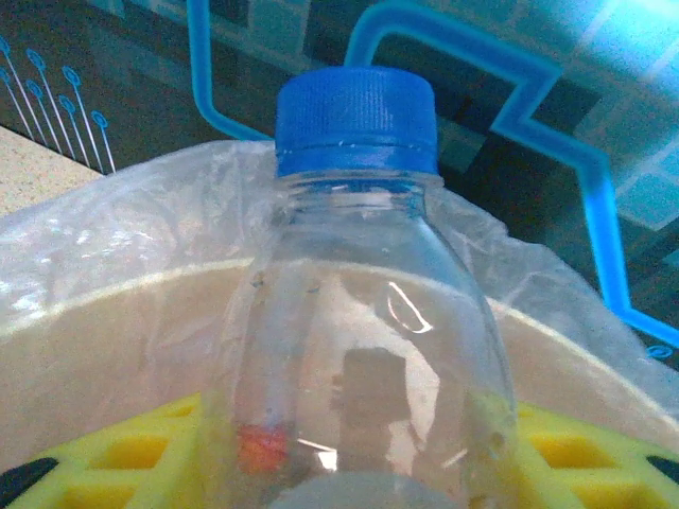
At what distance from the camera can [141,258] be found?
3.85 inches

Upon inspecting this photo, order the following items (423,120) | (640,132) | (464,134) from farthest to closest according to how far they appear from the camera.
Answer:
(464,134) > (640,132) > (423,120)

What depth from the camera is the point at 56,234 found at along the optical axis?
8.7 centimetres

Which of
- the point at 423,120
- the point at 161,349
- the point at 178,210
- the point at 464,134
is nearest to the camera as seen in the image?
the point at 423,120

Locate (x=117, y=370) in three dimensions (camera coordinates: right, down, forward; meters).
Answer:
(-0.068, 0.034, 0.126)

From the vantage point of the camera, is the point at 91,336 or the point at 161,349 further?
the point at 161,349

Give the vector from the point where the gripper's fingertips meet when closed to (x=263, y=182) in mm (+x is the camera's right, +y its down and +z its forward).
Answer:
(-21, -54, 15)

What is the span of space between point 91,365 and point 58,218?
0.160ft

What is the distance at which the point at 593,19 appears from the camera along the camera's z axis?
0.202 metres

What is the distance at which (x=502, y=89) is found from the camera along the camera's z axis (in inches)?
9.55

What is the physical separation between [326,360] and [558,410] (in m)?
0.104

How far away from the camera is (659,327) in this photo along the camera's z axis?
0.331 m

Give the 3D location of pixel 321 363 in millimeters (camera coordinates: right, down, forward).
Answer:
(-3, 16, 64)

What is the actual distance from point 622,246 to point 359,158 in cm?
29.0

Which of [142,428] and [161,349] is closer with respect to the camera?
[142,428]

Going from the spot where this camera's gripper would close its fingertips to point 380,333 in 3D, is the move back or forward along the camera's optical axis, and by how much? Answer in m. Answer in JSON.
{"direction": "back", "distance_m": 0.028}

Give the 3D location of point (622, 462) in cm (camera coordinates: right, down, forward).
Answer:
(4.1, 3.0, 6.1)

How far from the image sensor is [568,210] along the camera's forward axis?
285mm

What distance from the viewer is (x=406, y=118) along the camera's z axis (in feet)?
0.255

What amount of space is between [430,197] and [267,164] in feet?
0.149

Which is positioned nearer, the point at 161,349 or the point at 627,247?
the point at 161,349

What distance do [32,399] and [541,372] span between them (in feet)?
0.476

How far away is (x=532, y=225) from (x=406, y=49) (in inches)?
6.10

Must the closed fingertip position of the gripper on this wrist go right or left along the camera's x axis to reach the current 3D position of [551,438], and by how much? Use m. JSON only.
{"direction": "right", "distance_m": 0.034}

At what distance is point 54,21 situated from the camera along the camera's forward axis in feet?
1.094

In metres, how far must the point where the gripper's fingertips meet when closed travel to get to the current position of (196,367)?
0.078

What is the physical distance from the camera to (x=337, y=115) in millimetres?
76
